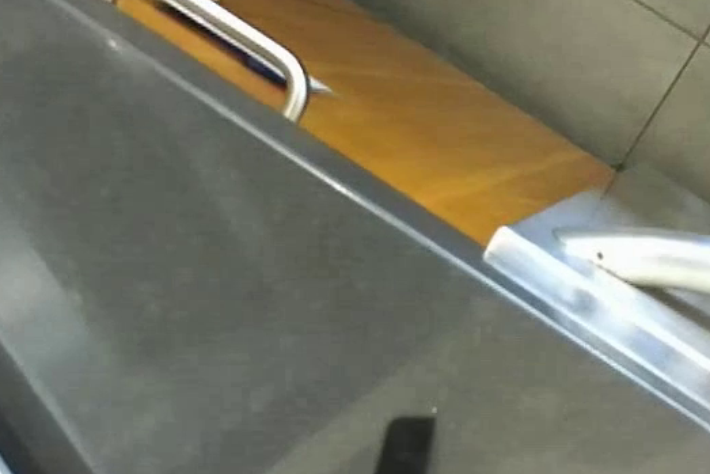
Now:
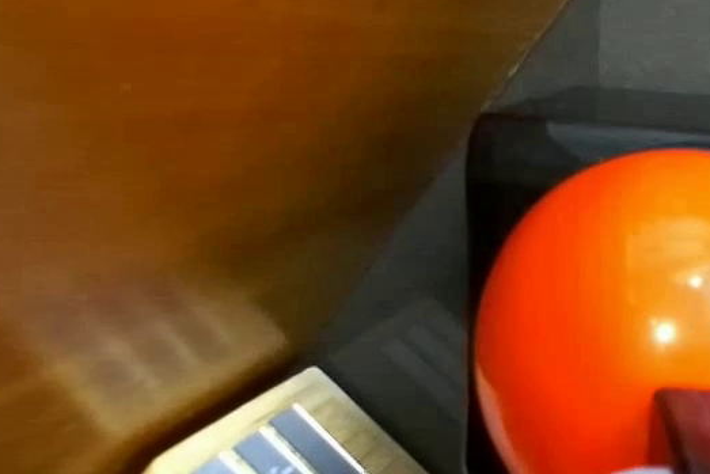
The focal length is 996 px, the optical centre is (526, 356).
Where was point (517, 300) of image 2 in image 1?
out of view
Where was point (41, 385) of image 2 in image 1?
out of view
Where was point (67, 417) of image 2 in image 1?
out of view
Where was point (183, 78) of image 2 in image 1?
out of view
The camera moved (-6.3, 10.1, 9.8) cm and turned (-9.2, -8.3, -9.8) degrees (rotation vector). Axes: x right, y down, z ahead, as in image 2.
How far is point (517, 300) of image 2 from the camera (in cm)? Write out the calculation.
In image 1: out of view, so can't triangulate
Depth ≈ 19.1 cm
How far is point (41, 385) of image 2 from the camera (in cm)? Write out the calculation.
In image 1: out of view, so can't triangulate
Depth ≈ 19.3 cm
